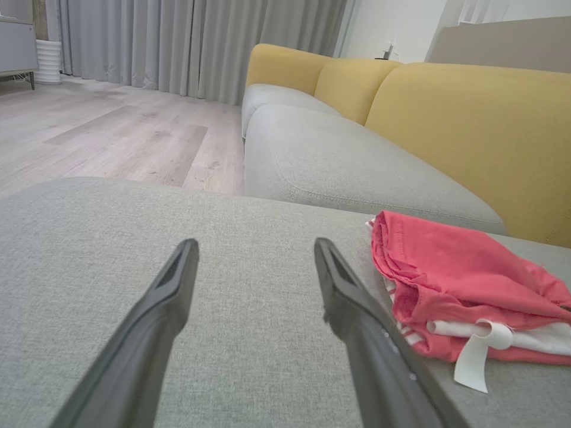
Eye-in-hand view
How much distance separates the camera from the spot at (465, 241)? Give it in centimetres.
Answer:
Depth: 27.8 centimetres.
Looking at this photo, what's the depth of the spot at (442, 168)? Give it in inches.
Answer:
Looks like 39.5 inches.
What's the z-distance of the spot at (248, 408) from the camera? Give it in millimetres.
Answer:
148 millimetres.
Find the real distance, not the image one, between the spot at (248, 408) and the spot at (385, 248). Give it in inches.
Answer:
Roughly 7.0 inches.
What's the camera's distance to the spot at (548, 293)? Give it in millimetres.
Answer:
Close to 277 millimetres.
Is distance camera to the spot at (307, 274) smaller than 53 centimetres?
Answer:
Yes
